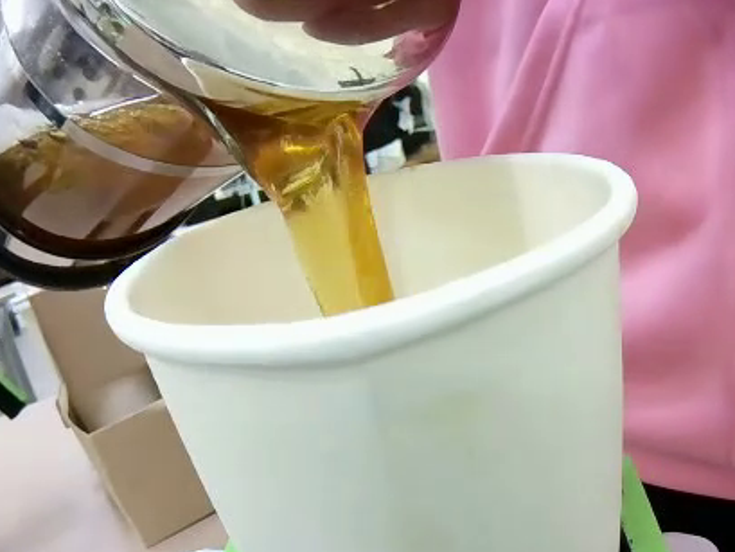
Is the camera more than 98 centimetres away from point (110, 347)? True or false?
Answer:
false
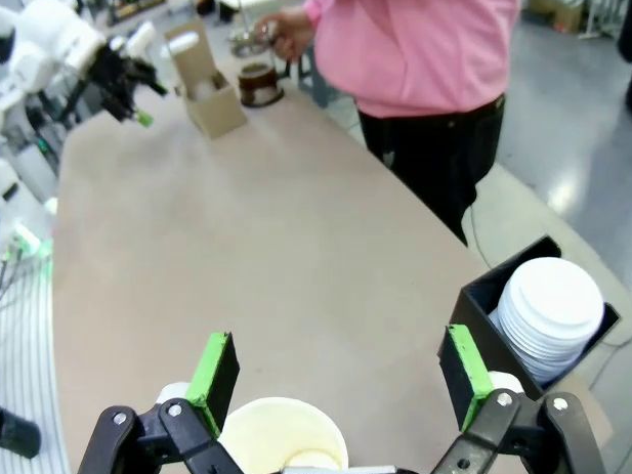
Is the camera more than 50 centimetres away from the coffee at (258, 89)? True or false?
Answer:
true
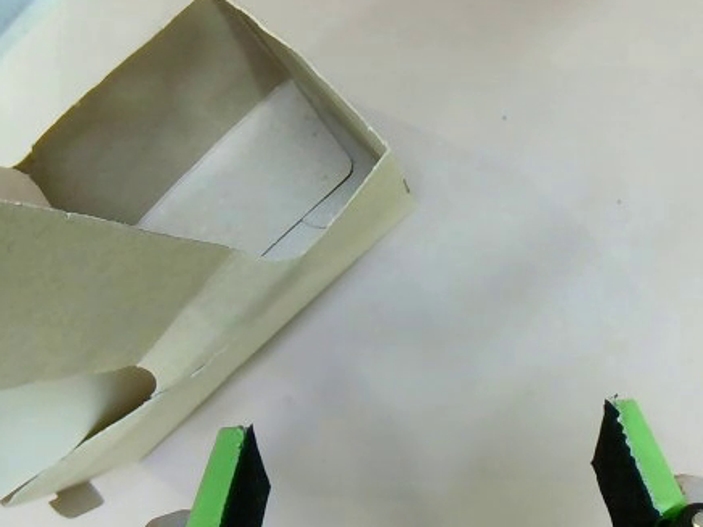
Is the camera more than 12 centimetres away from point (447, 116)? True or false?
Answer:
true
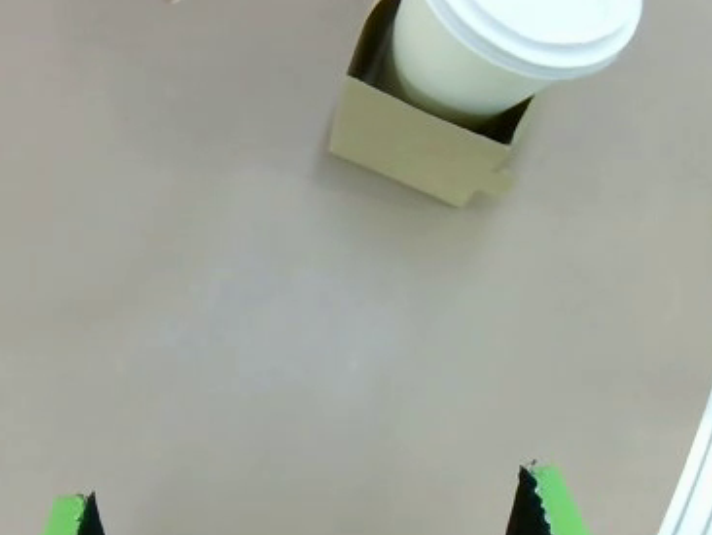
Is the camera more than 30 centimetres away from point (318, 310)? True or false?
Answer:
true
